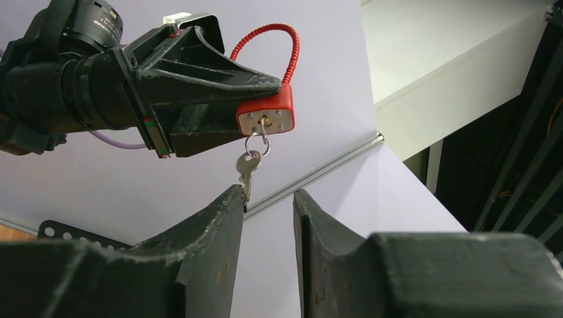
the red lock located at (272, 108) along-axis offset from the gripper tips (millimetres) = 41
